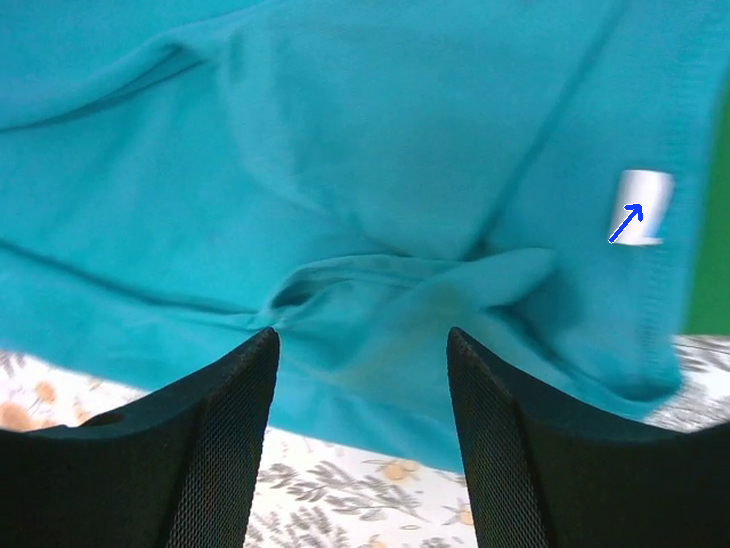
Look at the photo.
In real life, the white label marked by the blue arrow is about 2.8 cm long.
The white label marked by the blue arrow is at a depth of 16.1 cm.
